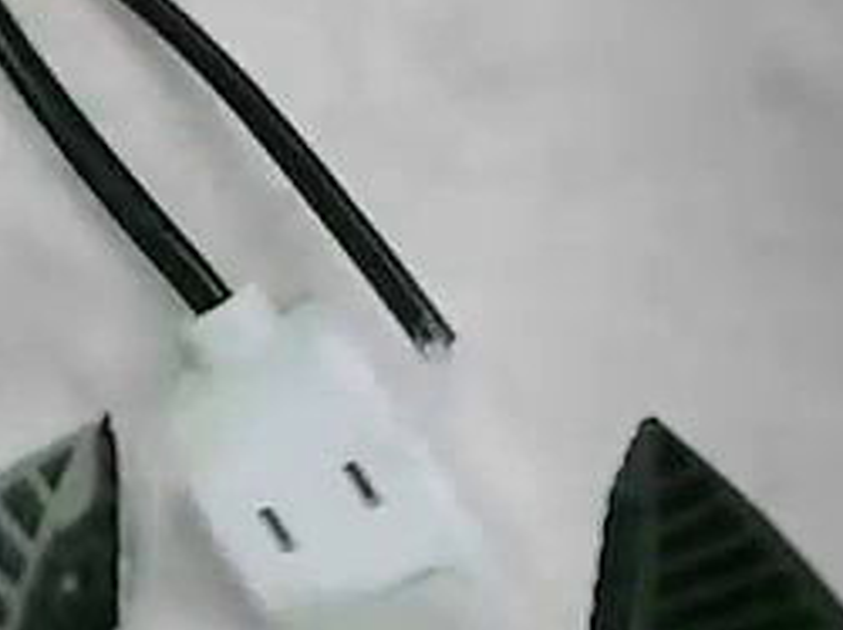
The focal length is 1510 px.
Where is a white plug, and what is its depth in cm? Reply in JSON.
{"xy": [328, 503], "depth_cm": 18.6}
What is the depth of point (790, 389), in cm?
20.2
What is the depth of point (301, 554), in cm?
18.8
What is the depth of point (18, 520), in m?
0.116
